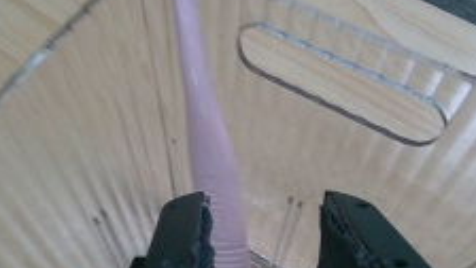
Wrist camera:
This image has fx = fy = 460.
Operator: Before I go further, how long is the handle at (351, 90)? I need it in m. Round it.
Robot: about 0.12 metres
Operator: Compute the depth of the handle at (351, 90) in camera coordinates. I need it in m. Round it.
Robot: about 0.25 metres
